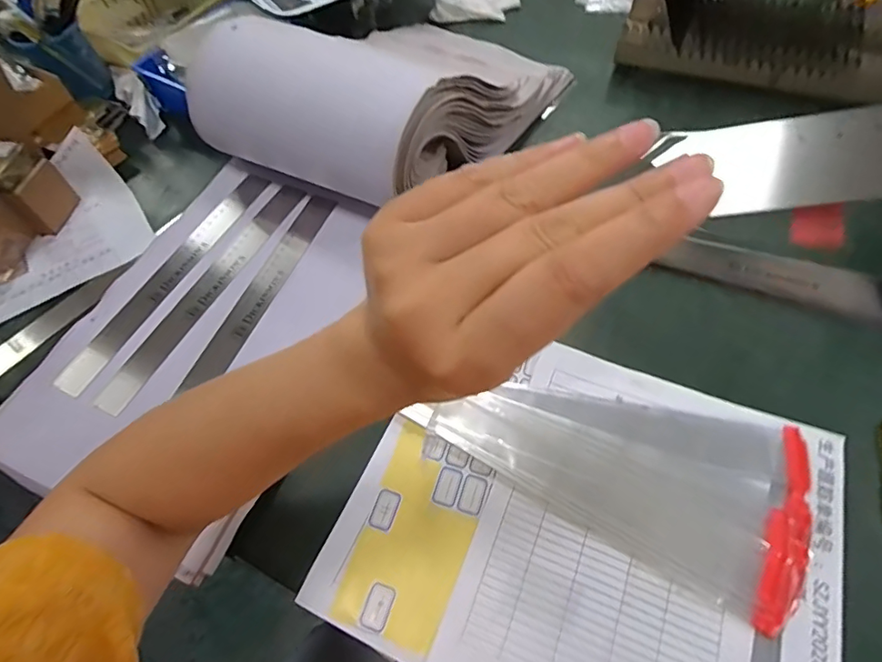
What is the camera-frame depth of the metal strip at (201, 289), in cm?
52.2
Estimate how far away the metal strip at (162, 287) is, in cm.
53.2
